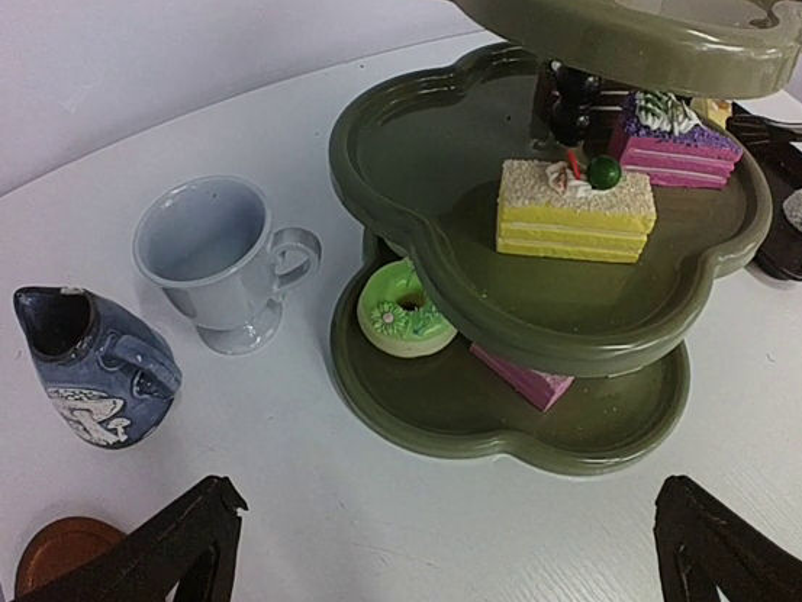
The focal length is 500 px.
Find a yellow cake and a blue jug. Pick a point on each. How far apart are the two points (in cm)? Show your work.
Yellow cake: pixel (576, 208), depth ≈ 19.2 cm
Blue jug: pixel (89, 369), depth ≈ 21.9 cm
Difference across the image ≈ 26.3 cm
Depth difference = 21.9 - 19.2 = 2.7 cm
Total distance = sqrt(difference across the image^2 + depth difference^2) = sqrt(26.3^2 + 2.7^2) = 26.4 cm
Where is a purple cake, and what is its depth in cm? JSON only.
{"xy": [675, 142], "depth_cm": 23.1}
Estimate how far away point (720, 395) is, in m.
0.32
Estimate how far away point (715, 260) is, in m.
0.20
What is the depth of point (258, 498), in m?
0.25
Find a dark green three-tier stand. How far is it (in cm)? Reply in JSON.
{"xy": [435, 179], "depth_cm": 24.4}
